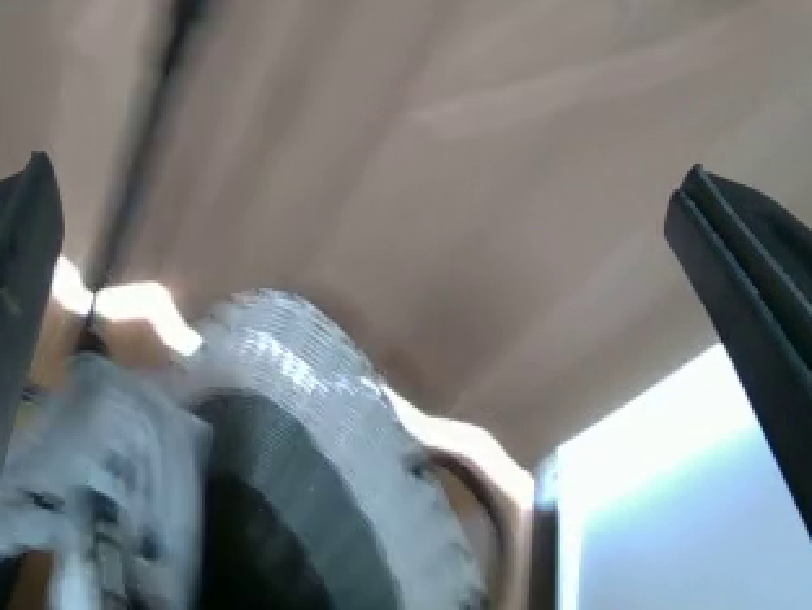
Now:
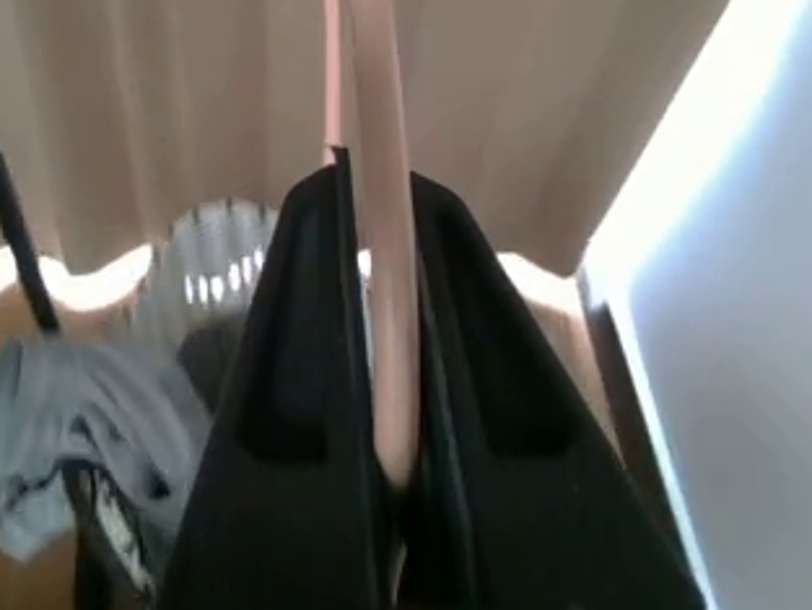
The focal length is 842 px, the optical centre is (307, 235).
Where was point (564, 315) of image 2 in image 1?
[514, 504]
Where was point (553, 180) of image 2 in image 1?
[551, 386]
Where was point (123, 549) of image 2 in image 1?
[102, 589]
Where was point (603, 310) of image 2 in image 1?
[549, 513]
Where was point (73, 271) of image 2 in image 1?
[85, 278]
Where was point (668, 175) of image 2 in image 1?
[659, 429]
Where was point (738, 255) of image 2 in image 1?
[700, 531]
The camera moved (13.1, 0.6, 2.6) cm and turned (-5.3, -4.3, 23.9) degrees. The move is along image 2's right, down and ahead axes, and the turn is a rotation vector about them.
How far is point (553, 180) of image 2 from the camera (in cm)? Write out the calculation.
Match in image 1: (551, 386)
Lens distortion: small
With the camera's turn undone = (551, 386) rotated by (5.3, 4.3, -23.9) degrees = (643, 185)
Disparity in x = 643 - 553 = 90 px
Pixels from centre = 643 - 307 = 336 px
Depth = (focal length * move right - pixels from centre * move ahead) / disparity = (842 * 13.1 - 336 * 2.6) / 90 = (11030.2 - 873.6) / 90 = 10156.6 / 90 = 112.9 cm
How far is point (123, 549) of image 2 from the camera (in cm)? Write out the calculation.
Match in image 1: (102, 589)
Lens distortion: small
With the camera's turn undone = (102, 589) rotated by (5.3, 4.3, -23.9) degrees = (310, 537)
Disparity in x = 310 - 123 = 187 px
Pixels from centre = 310 - 307 = 3 px
Depth = (focal length * move right - pixels from centre * move ahead) / disparity = (842 * 13.1 - 3 * 2.6) / 187 = (11030.2 - 7.8) / 187 = 11022.4 / 187 = 58.9 cm
